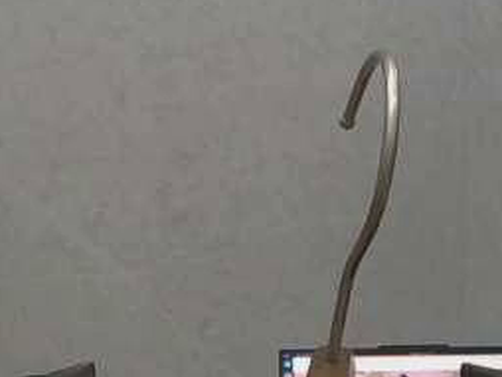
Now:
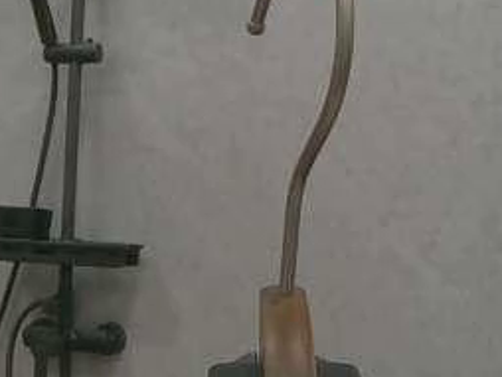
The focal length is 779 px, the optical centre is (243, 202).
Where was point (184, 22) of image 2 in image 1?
out of view
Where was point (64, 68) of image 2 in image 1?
out of view
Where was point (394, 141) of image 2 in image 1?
[52, 102]
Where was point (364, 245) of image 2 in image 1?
[22, 226]
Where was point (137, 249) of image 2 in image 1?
out of view
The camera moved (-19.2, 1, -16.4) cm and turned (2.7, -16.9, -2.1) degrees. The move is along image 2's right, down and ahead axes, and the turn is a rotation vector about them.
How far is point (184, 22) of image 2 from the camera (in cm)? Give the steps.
In image 1: out of view, so can't triangulate
Estimated depth ≈ 144.9 cm
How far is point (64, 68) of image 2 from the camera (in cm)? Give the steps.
In image 1: out of view, so can't triangulate
Estimated depth ≈ 150.2 cm
